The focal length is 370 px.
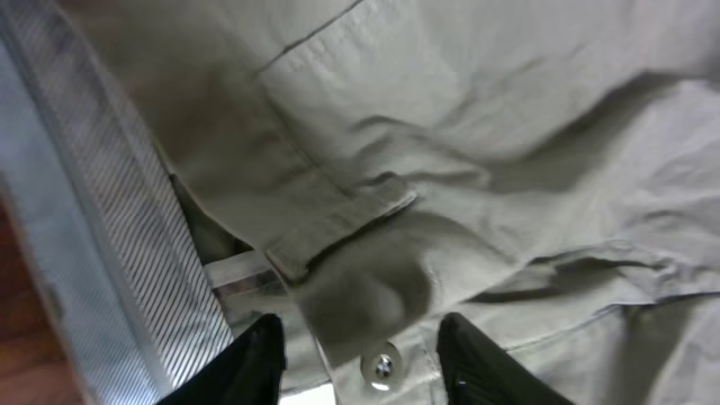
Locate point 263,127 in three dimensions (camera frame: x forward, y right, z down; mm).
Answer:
(128, -35, -26)

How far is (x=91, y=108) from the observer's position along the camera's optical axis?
0.110 meters

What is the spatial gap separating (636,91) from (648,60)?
1.11 inches

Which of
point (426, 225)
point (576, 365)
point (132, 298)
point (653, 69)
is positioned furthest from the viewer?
point (653, 69)

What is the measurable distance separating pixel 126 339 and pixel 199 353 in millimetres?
22

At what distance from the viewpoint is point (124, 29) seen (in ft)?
0.376

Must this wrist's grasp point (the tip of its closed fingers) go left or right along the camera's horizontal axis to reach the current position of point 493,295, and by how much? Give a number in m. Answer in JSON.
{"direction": "right", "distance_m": 0.056}

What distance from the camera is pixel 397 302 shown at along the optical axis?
127 mm

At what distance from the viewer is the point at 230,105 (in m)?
0.124

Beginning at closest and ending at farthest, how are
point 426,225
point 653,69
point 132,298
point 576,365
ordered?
point 132,298, point 426,225, point 576,365, point 653,69

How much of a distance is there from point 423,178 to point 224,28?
91 millimetres

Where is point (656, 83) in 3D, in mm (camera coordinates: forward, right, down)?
(204, 165, -67)

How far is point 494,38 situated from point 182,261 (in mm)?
160

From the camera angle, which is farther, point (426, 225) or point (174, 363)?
point (426, 225)

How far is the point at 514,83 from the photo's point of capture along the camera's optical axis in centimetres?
17.1

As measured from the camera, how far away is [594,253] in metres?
0.179

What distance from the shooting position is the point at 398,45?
0.150 m

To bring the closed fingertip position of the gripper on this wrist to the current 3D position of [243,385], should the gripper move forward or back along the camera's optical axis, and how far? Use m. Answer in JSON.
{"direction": "back", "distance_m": 0.030}

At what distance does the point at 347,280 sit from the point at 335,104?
6.6 cm

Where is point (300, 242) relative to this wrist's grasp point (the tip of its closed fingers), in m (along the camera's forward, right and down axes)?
(0.029, -0.020, -0.020)

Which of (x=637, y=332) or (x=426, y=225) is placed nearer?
(x=426, y=225)

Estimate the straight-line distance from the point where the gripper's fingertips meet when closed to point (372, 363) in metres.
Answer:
0.042

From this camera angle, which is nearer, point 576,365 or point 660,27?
point 576,365

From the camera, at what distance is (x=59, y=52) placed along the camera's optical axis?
0.355ft

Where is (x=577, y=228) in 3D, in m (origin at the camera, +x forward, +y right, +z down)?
(0.171, 0.101, 0.012)

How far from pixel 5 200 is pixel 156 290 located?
4.7 centimetres

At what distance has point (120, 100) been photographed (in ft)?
0.371
